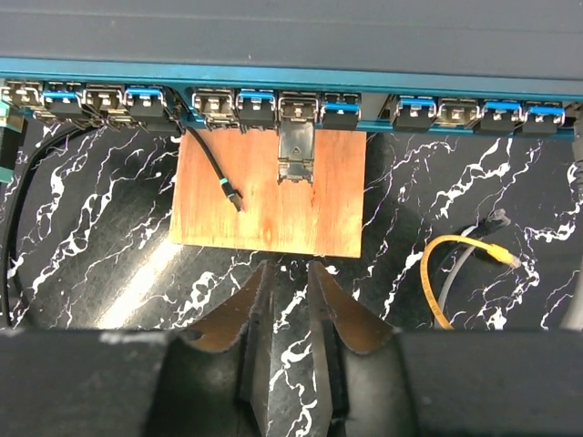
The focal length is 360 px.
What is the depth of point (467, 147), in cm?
44.5
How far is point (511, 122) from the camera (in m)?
0.122
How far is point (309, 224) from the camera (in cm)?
41.6
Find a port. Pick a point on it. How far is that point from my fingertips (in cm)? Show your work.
Where the fingertips would meet: at (290, 268), depth ~ 14.9 cm
Port: at (341, 108), depth ~ 12.0 cm
Ahead = object depth - fingertip depth = 12.0 - 14.9 = -2.9 cm
Right of the fingertips ~ 1.7 cm
Down from the fingertips ~ -5.8 cm
Total distance = sqrt(ahead**2 + right**2 + down**2) = sqrt((-2.9)**2 + 1.7**2 + (-5.8)**2) = 6.7 cm
